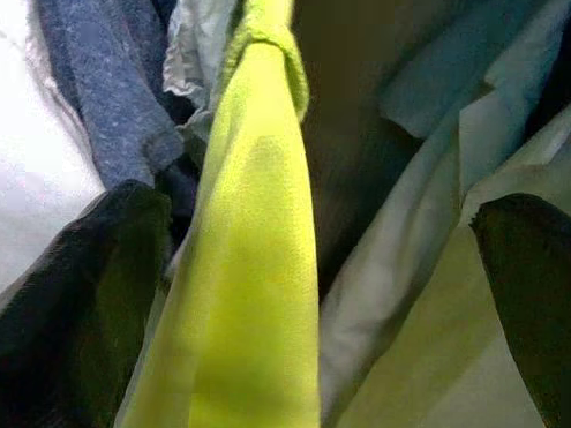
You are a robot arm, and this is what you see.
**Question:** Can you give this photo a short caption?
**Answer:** Gripper reaching into a pile of fabrics

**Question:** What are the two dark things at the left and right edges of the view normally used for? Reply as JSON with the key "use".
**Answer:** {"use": "gripping and picking up objects"}

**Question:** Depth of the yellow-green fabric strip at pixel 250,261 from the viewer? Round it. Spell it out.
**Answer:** Ten centimetres.

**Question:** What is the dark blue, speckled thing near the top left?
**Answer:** It is a piece of blue fabric that looks like denim.

